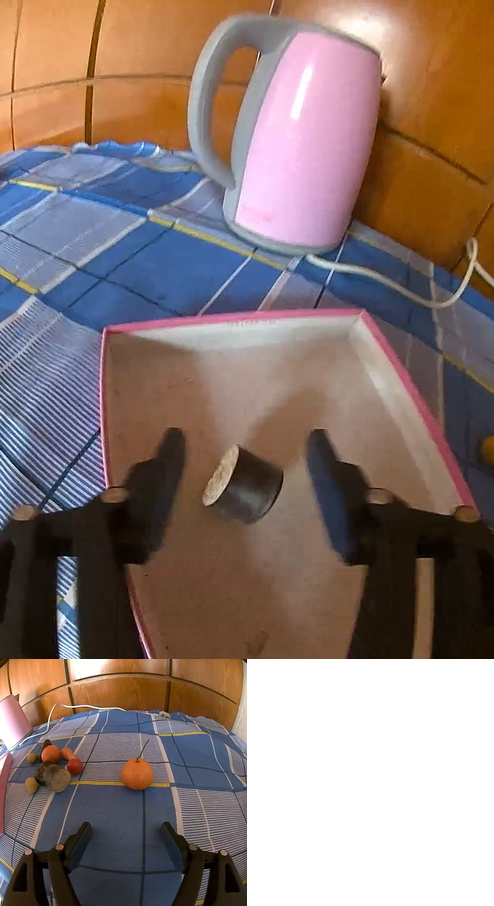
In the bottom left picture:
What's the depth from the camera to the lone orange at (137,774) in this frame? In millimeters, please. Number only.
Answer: 131
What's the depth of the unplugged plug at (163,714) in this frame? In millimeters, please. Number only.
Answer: 299
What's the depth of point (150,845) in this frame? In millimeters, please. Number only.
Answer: 101
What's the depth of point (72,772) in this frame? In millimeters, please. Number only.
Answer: 166
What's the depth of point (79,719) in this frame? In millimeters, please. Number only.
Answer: 350
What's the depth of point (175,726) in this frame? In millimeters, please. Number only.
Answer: 243
